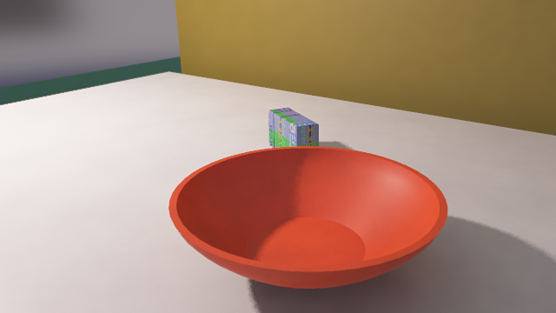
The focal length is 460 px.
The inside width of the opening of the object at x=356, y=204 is 5.4 in.
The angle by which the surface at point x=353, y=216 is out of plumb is 56 deg.
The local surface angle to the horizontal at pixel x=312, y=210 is 34 deg.
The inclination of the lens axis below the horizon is 21 deg.
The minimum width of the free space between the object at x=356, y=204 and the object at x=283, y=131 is 2.4 in.
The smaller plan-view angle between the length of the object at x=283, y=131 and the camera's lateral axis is 66 deg.
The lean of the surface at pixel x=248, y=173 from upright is 42 deg.
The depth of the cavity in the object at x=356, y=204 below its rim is 1.3 in.
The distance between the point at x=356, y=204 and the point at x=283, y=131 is 5.2 in.
